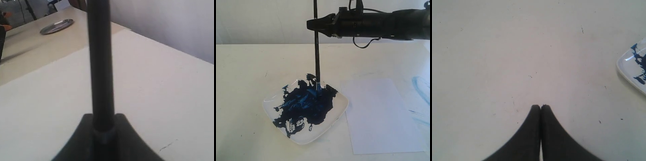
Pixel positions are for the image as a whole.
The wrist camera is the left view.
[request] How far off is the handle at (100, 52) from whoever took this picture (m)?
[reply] approximately 0.092m
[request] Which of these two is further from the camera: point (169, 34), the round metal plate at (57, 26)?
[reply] the round metal plate at (57, 26)
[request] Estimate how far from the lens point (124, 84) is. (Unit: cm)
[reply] approximately 70.2cm
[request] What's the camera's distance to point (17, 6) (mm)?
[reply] approximately 3194mm
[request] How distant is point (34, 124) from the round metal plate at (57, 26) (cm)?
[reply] approximately 122.0cm
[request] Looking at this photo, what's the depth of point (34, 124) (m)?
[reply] approximately 0.667m
